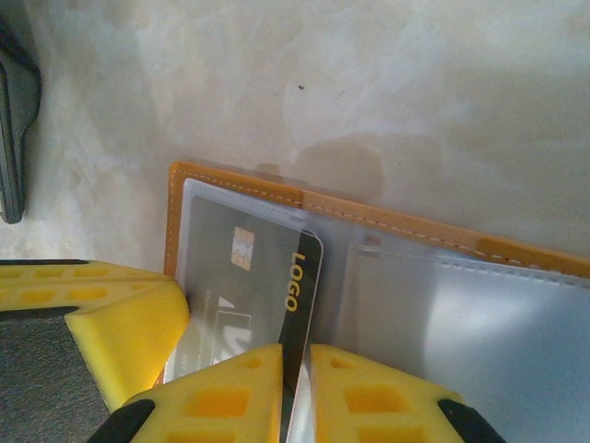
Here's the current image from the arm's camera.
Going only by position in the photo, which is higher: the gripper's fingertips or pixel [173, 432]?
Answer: the gripper's fingertips
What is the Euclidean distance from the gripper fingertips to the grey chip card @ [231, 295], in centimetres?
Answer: 3.2cm
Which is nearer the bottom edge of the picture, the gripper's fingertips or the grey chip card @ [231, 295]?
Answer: the gripper's fingertips
